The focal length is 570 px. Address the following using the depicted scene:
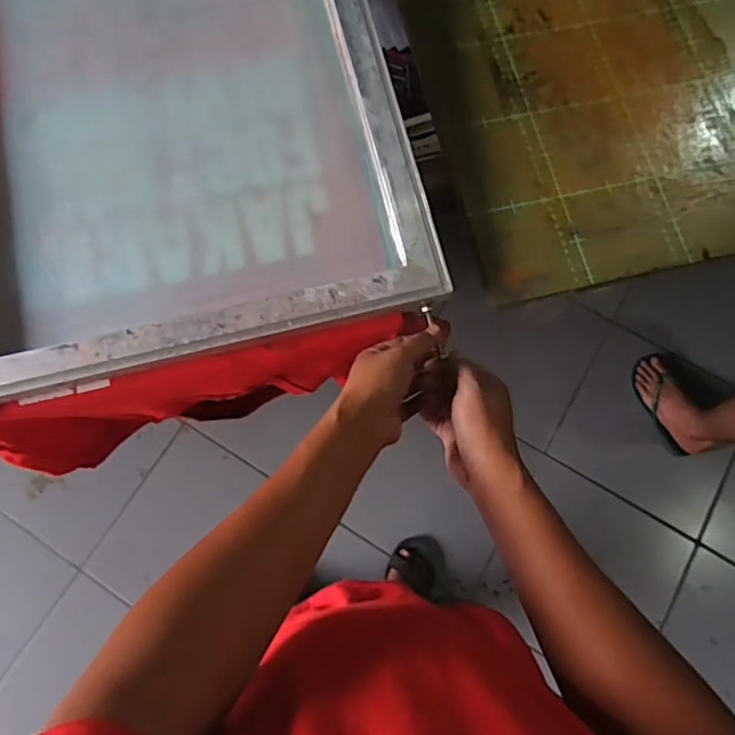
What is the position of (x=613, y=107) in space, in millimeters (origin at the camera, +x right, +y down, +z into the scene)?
(262, -278, 591)

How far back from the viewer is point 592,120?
59.0 centimetres

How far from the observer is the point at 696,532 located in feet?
4.457

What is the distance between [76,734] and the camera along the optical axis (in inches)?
10.16

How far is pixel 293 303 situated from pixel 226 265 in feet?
0.294

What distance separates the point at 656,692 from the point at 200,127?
608 millimetres

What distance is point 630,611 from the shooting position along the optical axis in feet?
1.276

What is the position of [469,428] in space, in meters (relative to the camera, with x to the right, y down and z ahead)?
(0.083, 0.048, 0.464)

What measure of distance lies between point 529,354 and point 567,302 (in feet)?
0.561

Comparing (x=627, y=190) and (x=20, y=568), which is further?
(x=20, y=568)

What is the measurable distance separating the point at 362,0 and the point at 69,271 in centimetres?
40.0

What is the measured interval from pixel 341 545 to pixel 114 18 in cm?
108.5

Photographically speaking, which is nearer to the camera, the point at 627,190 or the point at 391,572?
the point at 627,190

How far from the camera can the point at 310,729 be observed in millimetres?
294

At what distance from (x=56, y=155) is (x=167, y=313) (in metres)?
0.200

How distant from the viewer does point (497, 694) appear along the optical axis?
323mm

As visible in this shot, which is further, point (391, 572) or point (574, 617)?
point (391, 572)

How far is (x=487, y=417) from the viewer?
46.1 cm

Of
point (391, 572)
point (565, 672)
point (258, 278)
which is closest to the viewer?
point (565, 672)

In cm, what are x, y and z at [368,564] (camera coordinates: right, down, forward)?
(0.4, 44.6, 132.6)

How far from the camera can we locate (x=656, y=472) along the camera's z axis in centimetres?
139.5

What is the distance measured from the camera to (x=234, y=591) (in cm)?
34.0

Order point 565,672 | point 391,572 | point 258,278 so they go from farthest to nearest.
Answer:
point 391,572
point 258,278
point 565,672
